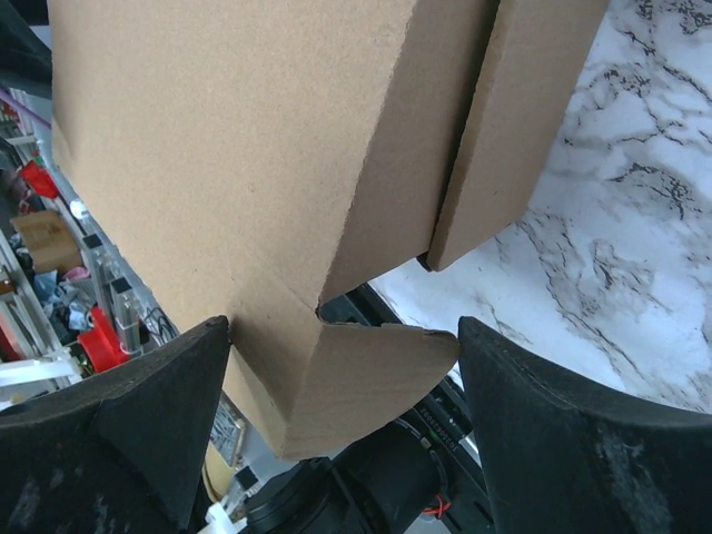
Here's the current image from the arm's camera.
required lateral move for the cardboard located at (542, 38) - right
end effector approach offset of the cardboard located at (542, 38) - 1.5 inches
